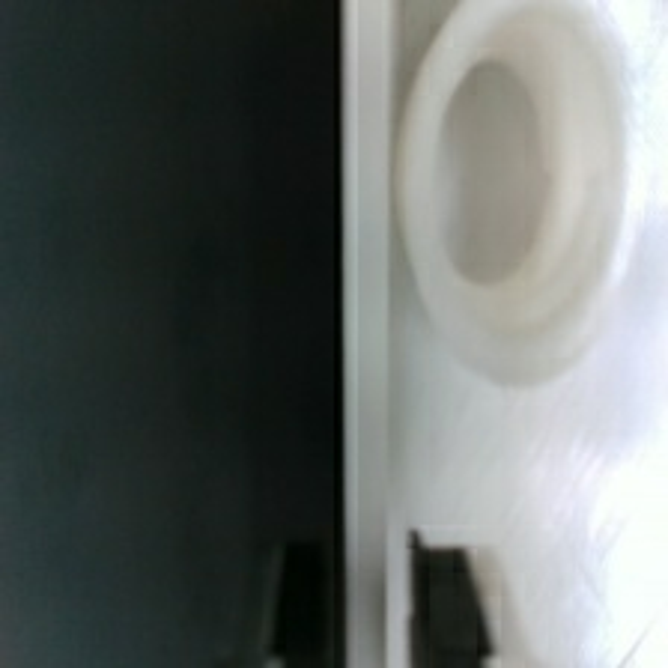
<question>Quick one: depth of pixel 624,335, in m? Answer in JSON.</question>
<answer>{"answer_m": 0.098}</answer>
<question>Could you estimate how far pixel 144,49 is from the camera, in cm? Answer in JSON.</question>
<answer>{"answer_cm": 9.5}</answer>
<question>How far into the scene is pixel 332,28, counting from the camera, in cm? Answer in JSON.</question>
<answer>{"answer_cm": 9.4}</answer>
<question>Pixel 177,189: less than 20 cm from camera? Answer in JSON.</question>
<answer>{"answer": true}</answer>
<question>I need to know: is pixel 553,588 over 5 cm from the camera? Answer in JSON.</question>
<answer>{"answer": true}</answer>
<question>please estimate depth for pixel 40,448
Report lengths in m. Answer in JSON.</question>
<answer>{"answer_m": 0.106}</answer>
